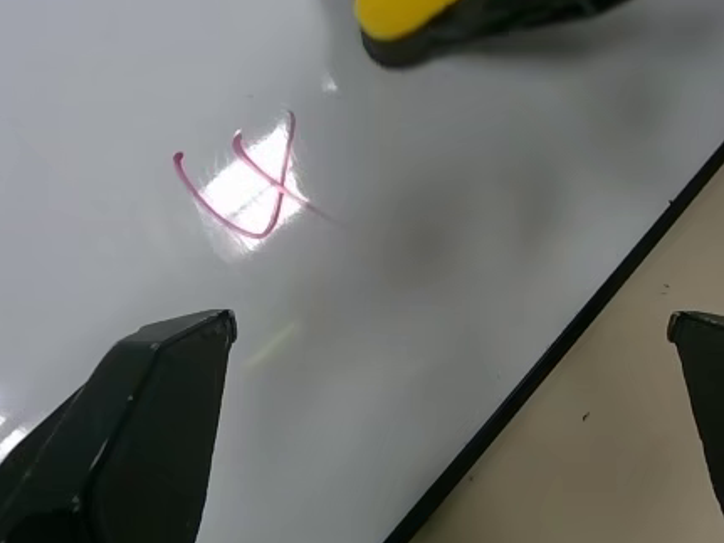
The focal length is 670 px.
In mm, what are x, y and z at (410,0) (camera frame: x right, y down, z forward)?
(11, -62, 151)

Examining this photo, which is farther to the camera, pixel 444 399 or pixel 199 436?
pixel 444 399

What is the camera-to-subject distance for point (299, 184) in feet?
0.530

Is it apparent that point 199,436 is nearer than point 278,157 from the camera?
Yes

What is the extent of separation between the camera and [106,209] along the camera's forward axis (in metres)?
0.149

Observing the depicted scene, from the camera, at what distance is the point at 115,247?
0.483 feet

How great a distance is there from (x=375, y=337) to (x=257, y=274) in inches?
1.23

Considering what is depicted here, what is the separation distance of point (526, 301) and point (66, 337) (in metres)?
0.109

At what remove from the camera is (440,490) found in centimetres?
15.7

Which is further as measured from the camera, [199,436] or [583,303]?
[583,303]

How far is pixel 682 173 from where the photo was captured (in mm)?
190

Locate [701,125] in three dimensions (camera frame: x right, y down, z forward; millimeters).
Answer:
(102, -44, 194)

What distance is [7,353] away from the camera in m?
0.136

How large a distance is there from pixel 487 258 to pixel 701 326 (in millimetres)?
80

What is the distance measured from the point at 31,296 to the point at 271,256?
0.051m

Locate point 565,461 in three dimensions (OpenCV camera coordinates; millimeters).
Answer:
(51, 48, 164)

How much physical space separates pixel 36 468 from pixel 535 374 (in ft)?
0.427

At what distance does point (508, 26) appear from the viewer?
14.8cm

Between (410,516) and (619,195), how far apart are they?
0.104m

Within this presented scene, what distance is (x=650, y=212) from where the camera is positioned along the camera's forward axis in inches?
7.30

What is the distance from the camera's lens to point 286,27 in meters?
0.168
